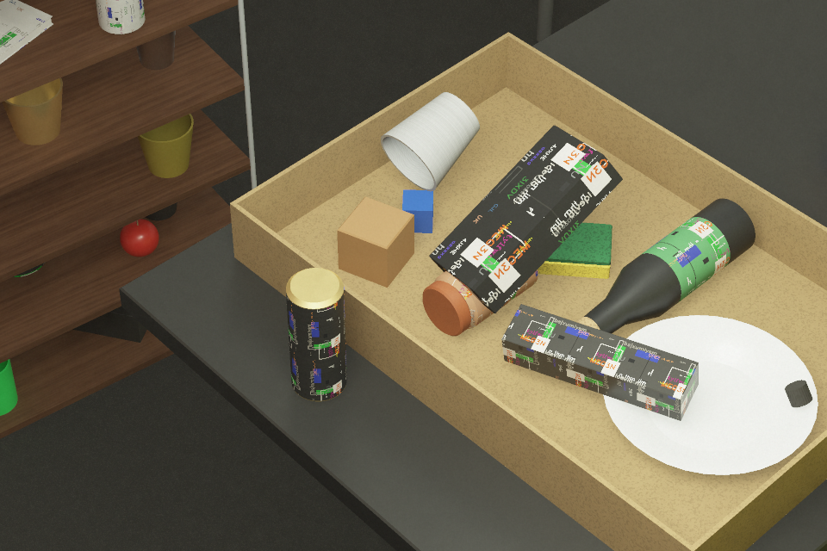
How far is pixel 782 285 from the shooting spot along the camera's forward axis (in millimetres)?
1965

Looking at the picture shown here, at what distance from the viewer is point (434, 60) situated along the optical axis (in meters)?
3.631

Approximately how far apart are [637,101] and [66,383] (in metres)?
1.225

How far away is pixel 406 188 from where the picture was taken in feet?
6.779

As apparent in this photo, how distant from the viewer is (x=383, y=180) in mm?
2076

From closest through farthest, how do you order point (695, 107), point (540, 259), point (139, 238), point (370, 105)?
1. point (540, 259)
2. point (695, 107)
3. point (139, 238)
4. point (370, 105)

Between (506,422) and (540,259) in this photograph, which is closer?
(506,422)

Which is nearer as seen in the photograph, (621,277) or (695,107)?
(621,277)

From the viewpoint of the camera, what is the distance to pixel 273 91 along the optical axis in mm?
3566

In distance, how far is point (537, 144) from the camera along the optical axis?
1.928 metres

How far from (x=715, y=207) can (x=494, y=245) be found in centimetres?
24.7

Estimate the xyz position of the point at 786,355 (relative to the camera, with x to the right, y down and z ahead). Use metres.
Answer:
(0.358, 0.076, 1.869)

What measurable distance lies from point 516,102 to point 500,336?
360 mm

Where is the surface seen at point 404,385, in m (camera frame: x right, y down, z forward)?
(-0.009, 0.105, 1.865)

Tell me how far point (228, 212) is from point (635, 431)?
4.598ft

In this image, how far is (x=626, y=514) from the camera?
1.686m

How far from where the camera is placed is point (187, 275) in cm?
197.7
